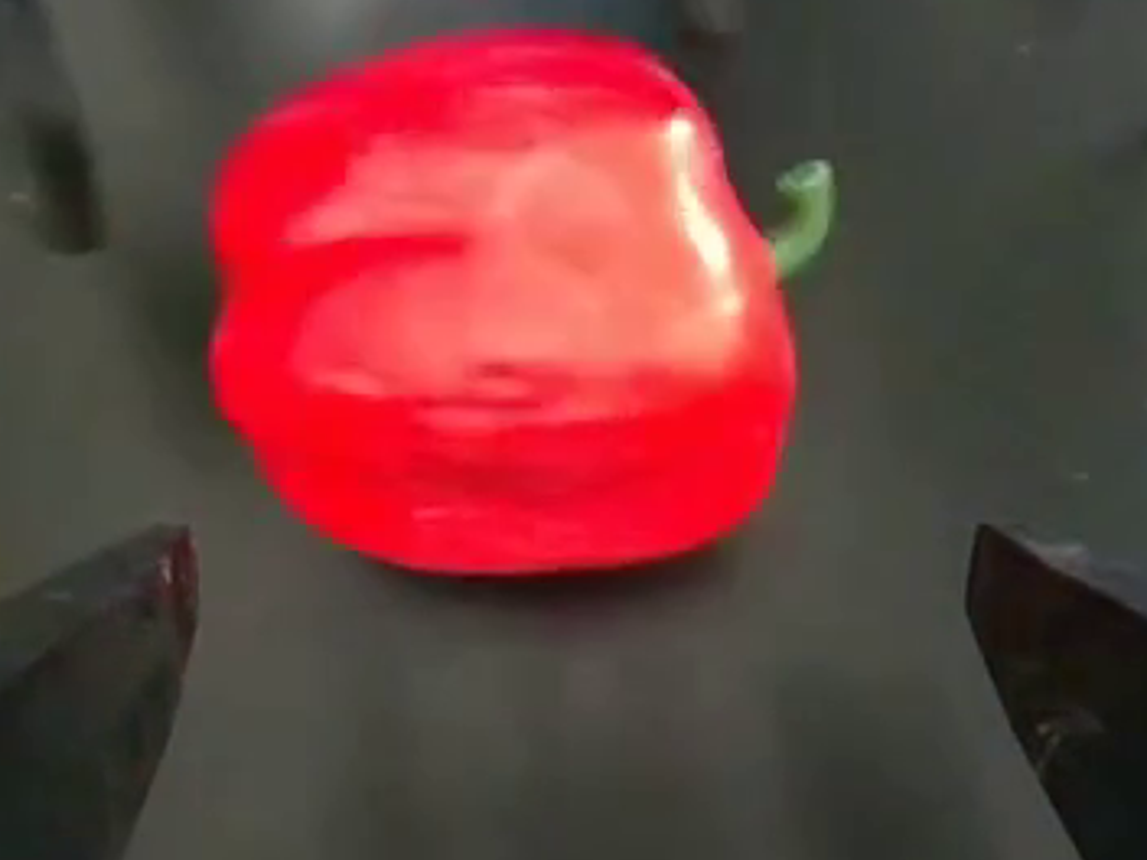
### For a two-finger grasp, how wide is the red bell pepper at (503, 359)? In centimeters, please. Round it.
About 8 centimeters.

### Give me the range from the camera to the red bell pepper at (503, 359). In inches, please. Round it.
About 5 inches.

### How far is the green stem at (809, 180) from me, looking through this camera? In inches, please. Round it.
About 8 inches.

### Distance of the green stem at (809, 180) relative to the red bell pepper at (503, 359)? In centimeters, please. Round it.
About 10 centimeters.

